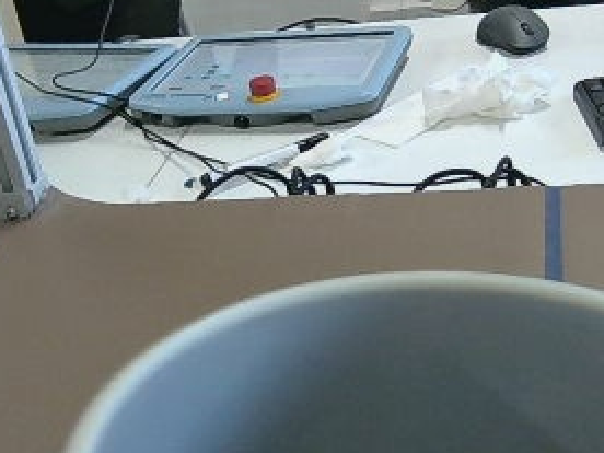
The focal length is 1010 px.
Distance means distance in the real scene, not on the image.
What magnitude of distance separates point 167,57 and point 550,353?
1163mm

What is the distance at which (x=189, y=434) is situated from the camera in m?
0.133

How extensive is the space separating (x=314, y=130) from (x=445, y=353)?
926mm

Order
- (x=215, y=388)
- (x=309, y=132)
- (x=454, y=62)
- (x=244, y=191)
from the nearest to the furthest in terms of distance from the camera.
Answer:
1. (x=215, y=388)
2. (x=244, y=191)
3. (x=309, y=132)
4. (x=454, y=62)

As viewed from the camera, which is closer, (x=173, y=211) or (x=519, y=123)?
(x=173, y=211)

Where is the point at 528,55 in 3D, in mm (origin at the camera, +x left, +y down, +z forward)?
(-266, -200, 1173)

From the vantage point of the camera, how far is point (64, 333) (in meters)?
0.615

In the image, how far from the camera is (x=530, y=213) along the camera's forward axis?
0.655 m

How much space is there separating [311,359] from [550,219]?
1.723ft

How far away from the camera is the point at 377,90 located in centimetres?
107.0

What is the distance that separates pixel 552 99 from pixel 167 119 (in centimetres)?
42.2

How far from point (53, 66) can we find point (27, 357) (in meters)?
0.764

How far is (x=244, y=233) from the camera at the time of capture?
2.256 ft

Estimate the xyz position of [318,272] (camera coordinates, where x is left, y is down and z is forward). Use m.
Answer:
(-0.010, 0.028, 0.630)

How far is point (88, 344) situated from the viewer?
602 millimetres

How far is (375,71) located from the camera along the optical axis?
3.643 ft

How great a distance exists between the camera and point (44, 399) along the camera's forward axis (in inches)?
22.12

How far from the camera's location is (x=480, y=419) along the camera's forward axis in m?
0.146

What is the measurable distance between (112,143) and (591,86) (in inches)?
20.43

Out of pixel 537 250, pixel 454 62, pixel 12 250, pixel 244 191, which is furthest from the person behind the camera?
pixel 454 62

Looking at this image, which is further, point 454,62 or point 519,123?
point 454,62

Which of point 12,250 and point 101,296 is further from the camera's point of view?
point 12,250

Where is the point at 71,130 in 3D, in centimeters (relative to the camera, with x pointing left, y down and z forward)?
(26.2, -11.0, 115.4)
